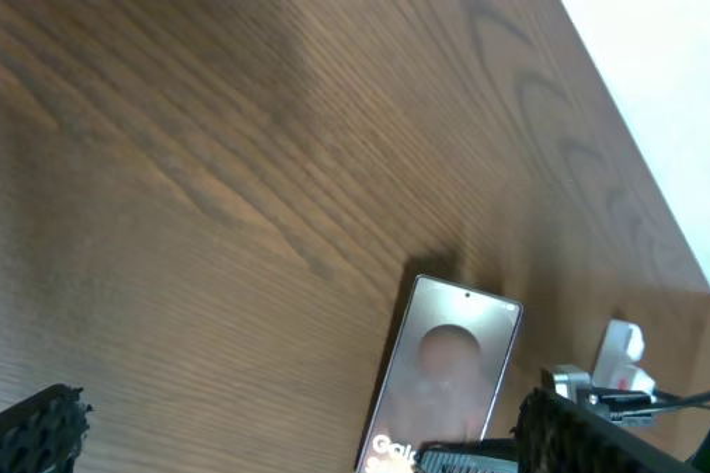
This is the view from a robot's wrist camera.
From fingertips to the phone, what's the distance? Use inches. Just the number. 10.7
